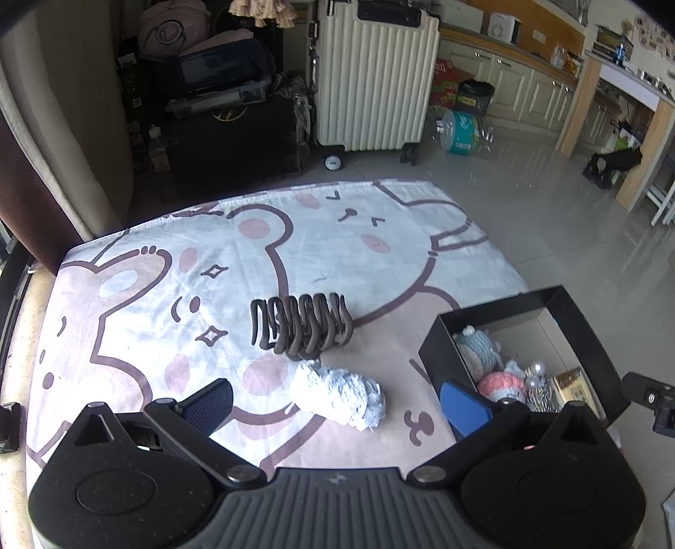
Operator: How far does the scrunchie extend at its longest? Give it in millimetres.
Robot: 87 millimetres.
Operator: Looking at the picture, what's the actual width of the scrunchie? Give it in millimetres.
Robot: 47 millimetres.
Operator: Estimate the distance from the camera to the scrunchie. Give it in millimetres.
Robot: 256 millimetres.
